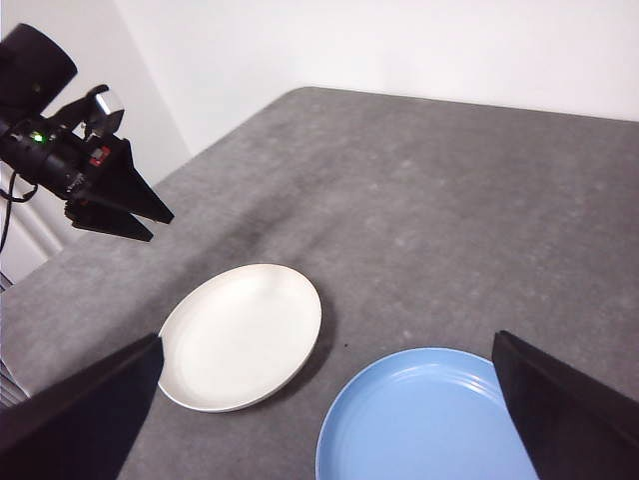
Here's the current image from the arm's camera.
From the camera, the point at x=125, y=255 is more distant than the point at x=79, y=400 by 0.627 m.
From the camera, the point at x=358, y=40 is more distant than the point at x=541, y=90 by 0.146 m.
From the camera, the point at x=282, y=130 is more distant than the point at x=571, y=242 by 0.377 m.
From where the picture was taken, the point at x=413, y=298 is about 0.519 m away.
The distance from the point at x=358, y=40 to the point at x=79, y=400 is 0.896 m.
